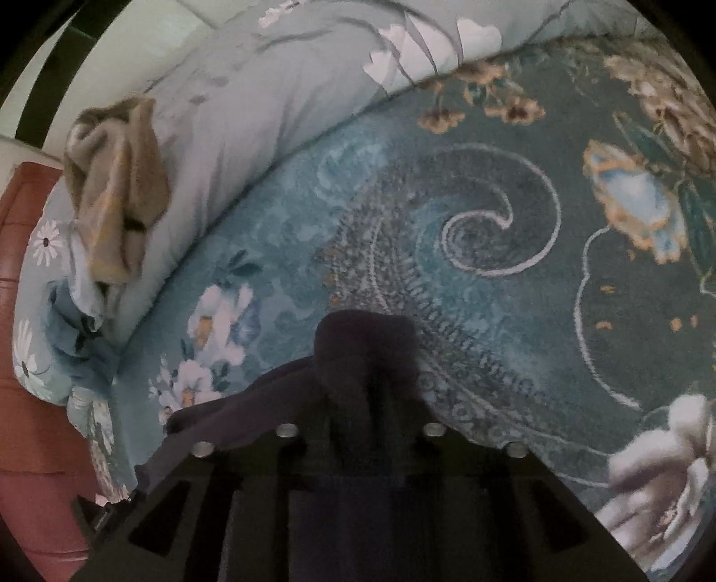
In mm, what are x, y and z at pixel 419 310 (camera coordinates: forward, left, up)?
(139, -31, -1)

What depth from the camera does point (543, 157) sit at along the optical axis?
4.53 inches

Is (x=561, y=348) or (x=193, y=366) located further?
(x=193, y=366)

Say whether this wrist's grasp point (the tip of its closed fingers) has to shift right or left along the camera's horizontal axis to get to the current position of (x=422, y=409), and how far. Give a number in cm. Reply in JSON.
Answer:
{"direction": "right", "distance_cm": 2.2}

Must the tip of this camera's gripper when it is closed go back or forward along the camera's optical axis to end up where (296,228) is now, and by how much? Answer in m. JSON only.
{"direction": "forward", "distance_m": 0.055}

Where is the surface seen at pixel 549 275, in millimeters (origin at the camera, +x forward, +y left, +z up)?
(111, -93, 17)

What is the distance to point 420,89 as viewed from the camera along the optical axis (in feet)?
0.512

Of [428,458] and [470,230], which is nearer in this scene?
[428,458]

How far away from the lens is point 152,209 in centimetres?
20.5

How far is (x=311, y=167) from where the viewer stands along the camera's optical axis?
7.36 inches

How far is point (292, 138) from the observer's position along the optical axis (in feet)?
0.600

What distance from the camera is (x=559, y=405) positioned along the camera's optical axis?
0.100 meters

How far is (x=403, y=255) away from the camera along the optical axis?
0.147m

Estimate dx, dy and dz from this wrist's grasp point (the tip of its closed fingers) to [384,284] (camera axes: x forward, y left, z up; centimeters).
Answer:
(2.0, -1.3, 5.0)

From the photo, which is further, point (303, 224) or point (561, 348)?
point (303, 224)

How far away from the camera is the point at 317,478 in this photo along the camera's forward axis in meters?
0.068

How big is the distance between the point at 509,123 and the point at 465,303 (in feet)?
0.401

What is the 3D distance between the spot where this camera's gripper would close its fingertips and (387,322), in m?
0.034

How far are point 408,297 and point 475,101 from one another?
146mm

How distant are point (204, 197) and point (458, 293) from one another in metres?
0.217

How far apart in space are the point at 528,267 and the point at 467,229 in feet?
0.124

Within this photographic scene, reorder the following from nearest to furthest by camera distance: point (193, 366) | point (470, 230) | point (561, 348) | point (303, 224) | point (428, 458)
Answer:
point (428, 458) < point (561, 348) < point (470, 230) < point (303, 224) < point (193, 366)

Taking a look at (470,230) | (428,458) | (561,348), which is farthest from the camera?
(470,230)

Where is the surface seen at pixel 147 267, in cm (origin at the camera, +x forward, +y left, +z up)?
(23.5, 23.0, 4.7)

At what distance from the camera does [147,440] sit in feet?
0.906

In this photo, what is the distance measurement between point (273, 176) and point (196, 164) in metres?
0.081

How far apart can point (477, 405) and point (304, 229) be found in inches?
5.96
